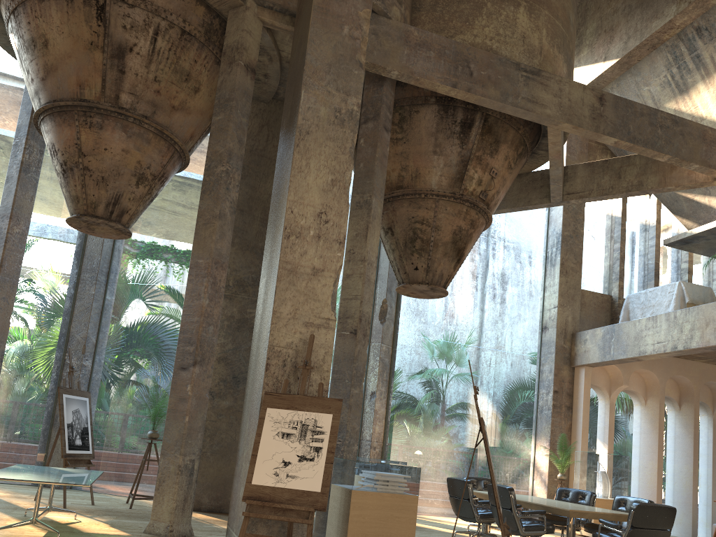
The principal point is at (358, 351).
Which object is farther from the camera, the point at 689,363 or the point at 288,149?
the point at 689,363

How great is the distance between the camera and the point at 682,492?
13450 millimetres

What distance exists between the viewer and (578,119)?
8274 mm

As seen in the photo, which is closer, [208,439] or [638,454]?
[208,439]

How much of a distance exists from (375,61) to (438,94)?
1456mm

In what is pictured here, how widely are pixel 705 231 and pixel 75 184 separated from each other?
11.5 m

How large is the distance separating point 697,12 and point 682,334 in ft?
19.0

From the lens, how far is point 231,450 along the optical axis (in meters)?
9.21

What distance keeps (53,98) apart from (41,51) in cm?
54

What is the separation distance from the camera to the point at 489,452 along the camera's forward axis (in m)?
5.54

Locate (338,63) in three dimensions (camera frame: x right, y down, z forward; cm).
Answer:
(-20, -292, 624)

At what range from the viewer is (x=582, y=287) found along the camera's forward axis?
192 ft

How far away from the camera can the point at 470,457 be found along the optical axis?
48341mm

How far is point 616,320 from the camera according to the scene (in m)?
13.4

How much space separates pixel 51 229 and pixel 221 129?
3909cm

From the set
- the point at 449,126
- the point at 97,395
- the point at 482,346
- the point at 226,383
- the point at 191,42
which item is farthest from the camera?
the point at 482,346

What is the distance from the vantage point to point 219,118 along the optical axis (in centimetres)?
736

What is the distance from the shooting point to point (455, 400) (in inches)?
2058

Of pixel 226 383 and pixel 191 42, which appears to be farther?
pixel 226 383

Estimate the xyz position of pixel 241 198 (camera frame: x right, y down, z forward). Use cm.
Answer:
(-178, -234, 937)

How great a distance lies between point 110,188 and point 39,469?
354 cm

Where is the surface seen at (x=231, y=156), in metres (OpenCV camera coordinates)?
(-1.50, -2.32, 7.29)

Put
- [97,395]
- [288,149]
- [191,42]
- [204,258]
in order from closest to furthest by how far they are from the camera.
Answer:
[288,149] → [204,258] → [191,42] → [97,395]
